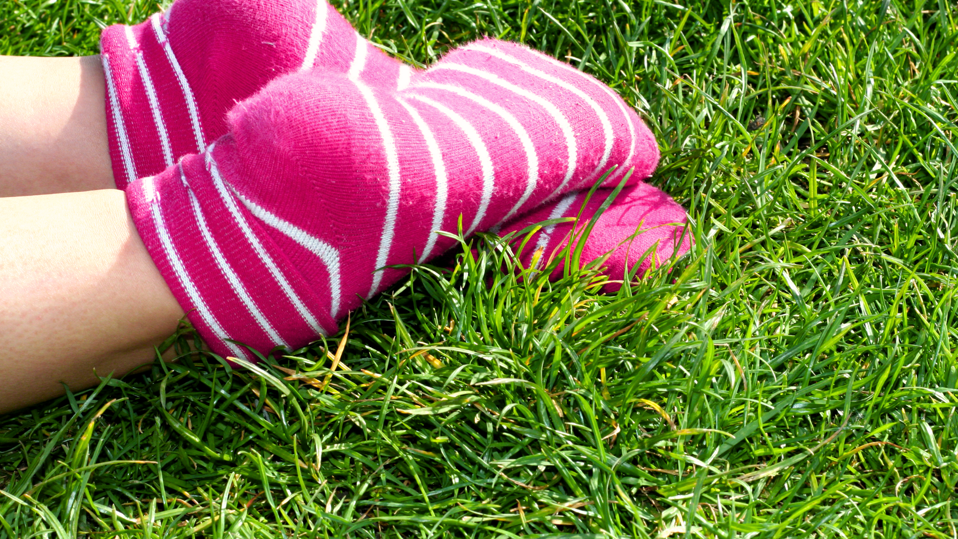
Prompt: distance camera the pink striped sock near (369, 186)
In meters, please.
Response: 0.554 meters

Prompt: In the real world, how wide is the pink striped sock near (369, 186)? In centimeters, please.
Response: 9.6 centimeters

